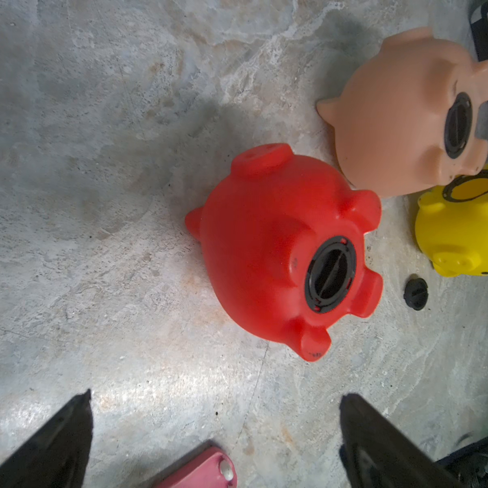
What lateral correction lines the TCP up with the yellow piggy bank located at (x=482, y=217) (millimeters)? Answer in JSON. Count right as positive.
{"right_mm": 268}
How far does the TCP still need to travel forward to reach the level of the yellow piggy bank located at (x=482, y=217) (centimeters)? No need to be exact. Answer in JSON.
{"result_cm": 19}
